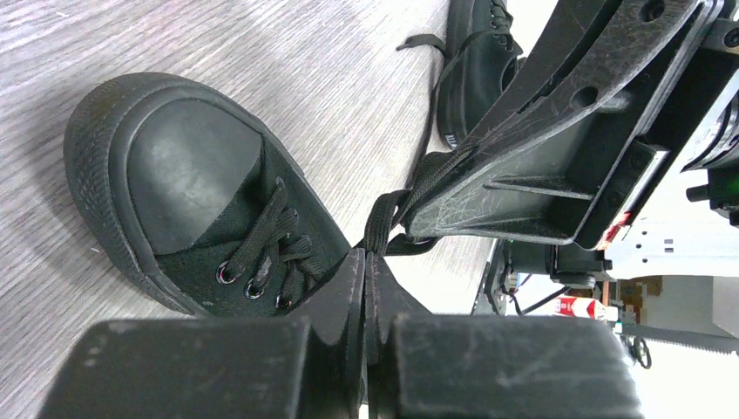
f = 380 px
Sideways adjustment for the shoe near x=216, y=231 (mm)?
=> 54 to the left
